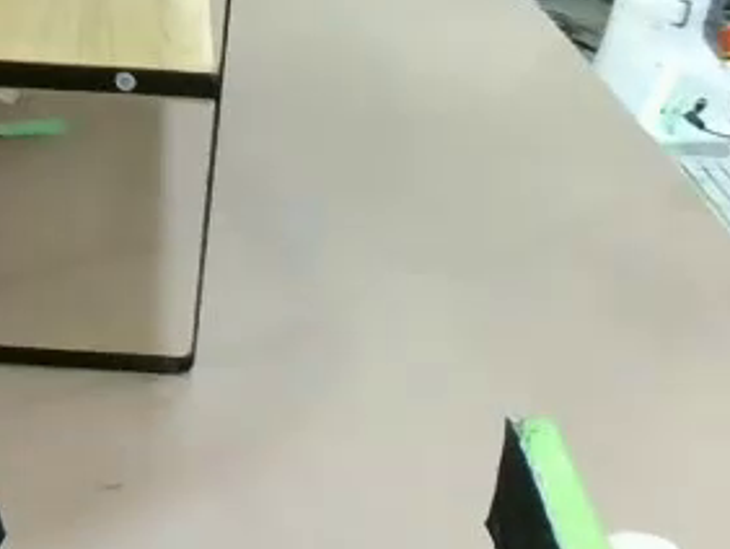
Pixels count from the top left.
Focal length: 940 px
[INFO] the spot at (133, 270) z-depth: 51.3 cm
[INFO] the spot at (682, 288) camera distance: 59.5 cm
[INFO] estimated depth of the spot at (190, 402): 43.9 cm
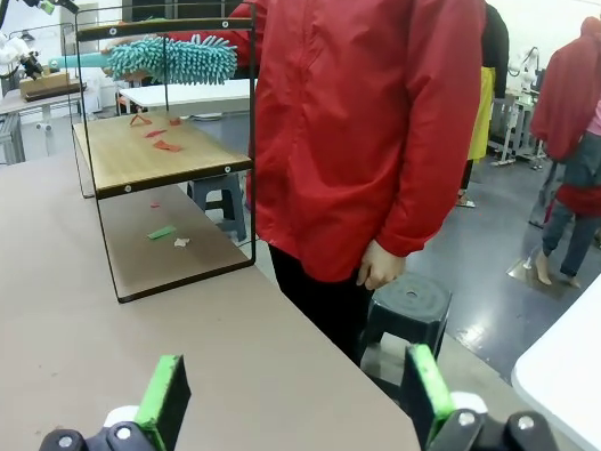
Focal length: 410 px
[INFO] the bench at (17, 301) z-depth: 47.5 cm
[INFO] the spot at (34, 82) camera distance: 205.0 cm
[INFO] estimated depth of the spot at (408, 82): 55.9 cm
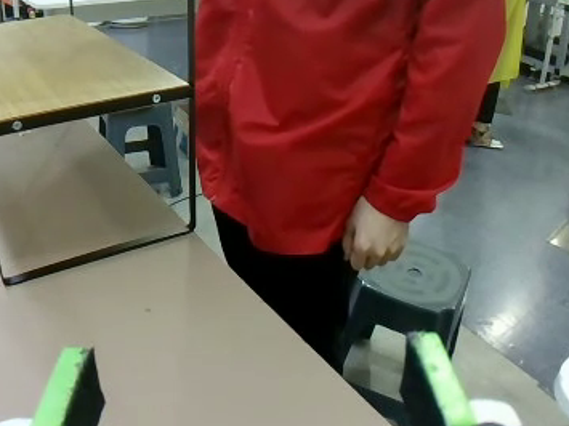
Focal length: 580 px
[INFO] the red coat at (356, 0) z-depth: 57.6 cm
[INFO] the spot at (327, 401) camera distance: 42.3 cm
[INFO] estimated depth of the spot at (460, 189): 261.8 cm
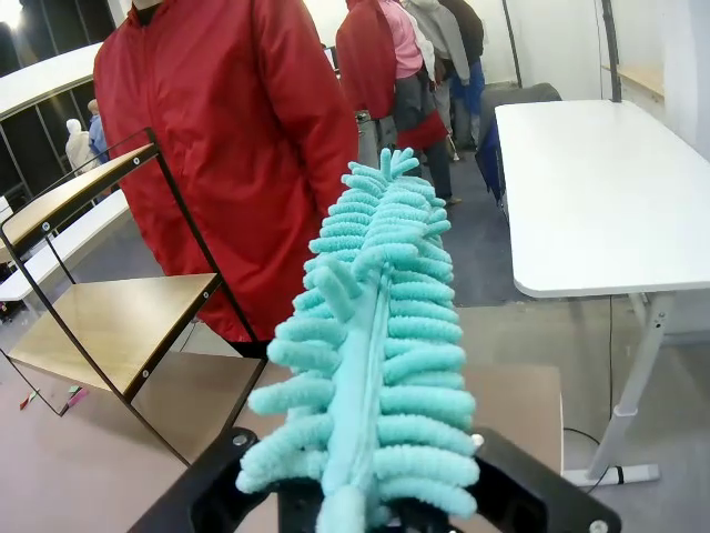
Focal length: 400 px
[INFO] the spot at (165, 93) z-depth: 53.0 cm
[INFO] the spot at (269, 157) camera distance: 61.2 cm
[INFO] estimated depth of the spot at (117, 240): 384.5 cm
